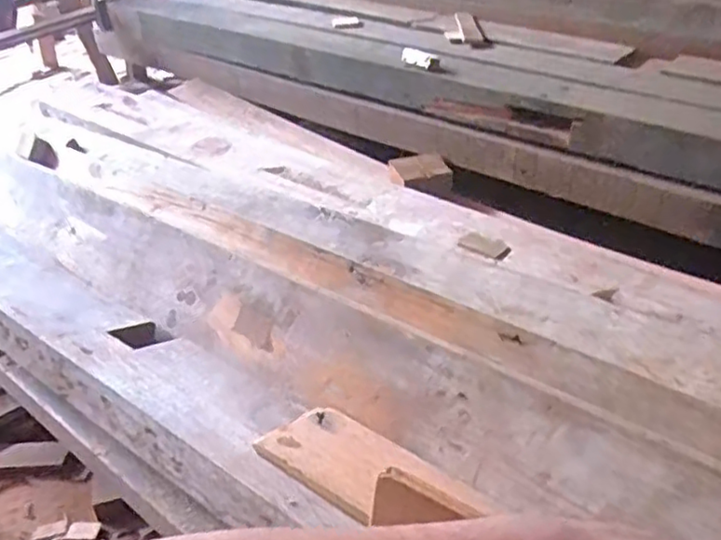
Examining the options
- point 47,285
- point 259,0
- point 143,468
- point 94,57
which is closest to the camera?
point 143,468

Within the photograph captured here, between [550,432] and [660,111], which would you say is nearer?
[550,432]

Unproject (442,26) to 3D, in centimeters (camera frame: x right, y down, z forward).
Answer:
(18.7, -55.3, 155.1)

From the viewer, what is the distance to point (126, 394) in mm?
679

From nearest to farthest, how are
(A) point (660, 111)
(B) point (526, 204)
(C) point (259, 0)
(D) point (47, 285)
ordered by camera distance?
(D) point (47, 285), (A) point (660, 111), (B) point (526, 204), (C) point (259, 0)

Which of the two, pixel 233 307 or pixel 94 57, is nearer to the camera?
pixel 233 307

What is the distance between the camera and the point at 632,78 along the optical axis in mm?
1183

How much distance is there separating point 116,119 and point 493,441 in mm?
1152

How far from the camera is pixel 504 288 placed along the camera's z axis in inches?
31.62

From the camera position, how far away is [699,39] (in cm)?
122.7

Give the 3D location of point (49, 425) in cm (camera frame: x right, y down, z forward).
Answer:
(-34.8, 17.4, 76.5)

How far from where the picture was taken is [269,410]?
2.296 ft

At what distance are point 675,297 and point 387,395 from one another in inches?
16.41

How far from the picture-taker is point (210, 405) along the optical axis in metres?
0.698

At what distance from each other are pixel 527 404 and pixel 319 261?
1.049ft

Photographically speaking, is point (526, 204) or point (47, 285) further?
point (526, 204)

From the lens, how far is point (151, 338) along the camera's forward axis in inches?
31.72

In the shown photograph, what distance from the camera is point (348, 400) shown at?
697 millimetres

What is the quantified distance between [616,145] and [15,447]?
3.435 ft

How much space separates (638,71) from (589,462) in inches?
34.42

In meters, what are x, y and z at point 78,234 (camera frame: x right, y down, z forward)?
(-0.410, -0.052, 0.994)

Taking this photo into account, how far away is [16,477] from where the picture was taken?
104.3 cm

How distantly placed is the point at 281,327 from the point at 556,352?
29.6 centimetres
